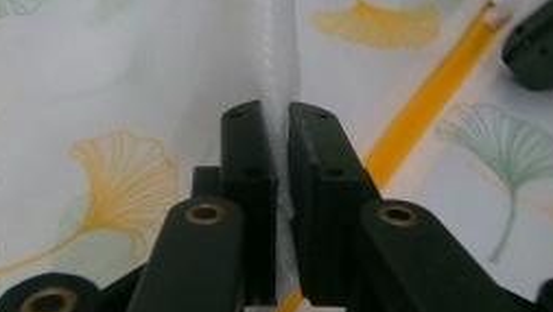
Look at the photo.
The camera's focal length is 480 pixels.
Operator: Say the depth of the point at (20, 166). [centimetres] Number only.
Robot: 15.0
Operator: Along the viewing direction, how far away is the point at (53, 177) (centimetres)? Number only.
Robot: 14.8
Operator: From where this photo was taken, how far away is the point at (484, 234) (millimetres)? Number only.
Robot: 153
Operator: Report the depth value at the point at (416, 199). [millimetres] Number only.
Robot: 157
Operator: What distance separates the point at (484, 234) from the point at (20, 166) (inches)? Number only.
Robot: 5.9
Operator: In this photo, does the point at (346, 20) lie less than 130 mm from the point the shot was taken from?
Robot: nope
